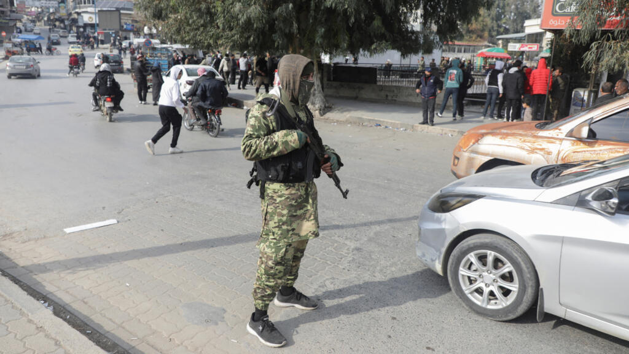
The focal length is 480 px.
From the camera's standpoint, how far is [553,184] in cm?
356

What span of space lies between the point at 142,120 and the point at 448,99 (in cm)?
985

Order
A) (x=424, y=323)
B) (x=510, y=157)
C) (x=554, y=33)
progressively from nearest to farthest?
1. (x=424, y=323)
2. (x=510, y=157)
3. (x=554, y=33)

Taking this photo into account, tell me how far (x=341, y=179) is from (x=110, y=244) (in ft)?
12.7

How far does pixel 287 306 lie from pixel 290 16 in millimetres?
11849

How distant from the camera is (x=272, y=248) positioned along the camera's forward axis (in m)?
3.17

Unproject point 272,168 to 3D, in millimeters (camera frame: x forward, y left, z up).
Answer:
(3076, 269, 53)

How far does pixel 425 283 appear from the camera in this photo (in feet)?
14.1

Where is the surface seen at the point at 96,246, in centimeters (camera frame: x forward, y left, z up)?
(503, 228, -72)

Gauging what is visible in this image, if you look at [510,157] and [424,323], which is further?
[510,157]

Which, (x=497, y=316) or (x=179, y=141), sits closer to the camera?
(x=497, y=316)

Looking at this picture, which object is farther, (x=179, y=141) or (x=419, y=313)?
(x=179, y=141)

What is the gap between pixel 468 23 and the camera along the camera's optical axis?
1617cm

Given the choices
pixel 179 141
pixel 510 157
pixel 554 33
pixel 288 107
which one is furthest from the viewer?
pixel 554 33

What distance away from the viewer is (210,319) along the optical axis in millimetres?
3652

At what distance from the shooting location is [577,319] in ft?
10.6

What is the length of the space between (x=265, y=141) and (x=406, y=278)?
2.18m

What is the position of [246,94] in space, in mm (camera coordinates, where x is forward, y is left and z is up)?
(20438, 2910, 3484)

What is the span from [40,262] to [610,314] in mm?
4792

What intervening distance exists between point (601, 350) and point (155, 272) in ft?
11.9

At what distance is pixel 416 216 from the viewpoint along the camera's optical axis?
6047mm

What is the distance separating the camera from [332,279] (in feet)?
14.2

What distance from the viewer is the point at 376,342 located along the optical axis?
11.1ft
